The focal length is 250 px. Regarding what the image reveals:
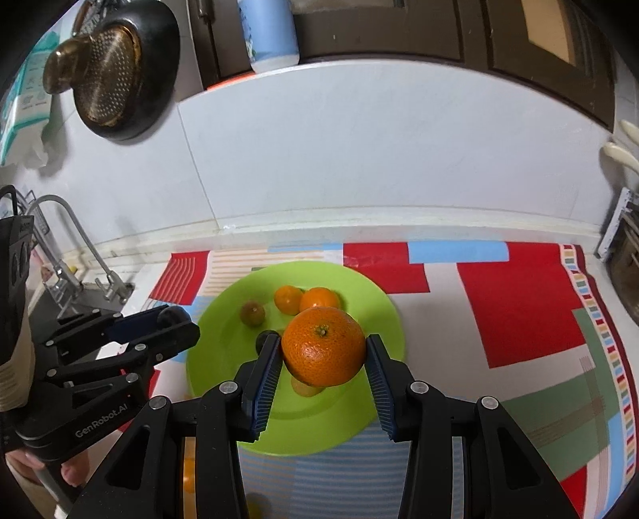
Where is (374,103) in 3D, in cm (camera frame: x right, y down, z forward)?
(5.4, -18.1, 21.0)

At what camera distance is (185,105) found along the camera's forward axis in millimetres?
213

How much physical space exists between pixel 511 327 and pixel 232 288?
12.95 inches

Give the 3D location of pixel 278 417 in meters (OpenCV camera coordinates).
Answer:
(-0.037, 0.120, 0.180)

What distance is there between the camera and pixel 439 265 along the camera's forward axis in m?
0.29

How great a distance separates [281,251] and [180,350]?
215 mm

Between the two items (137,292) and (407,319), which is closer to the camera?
(407,319)

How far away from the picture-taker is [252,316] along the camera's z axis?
0.803 feet

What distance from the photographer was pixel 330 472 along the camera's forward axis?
5.78 inches

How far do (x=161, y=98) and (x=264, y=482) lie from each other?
0.41 m

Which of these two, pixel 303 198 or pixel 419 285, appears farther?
pixel 303 198

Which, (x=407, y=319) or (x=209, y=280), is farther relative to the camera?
(x=209, y=280)

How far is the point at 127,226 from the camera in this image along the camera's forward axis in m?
0.35

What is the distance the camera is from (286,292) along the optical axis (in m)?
0.25

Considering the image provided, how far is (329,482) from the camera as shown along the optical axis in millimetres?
141

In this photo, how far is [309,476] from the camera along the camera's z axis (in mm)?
146

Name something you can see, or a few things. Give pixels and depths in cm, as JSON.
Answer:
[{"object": "large orange", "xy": [323, 345], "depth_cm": 9.8}, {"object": "patterned mat", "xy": [519, 311], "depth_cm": 22.0}]

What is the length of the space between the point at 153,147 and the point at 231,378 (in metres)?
0.32
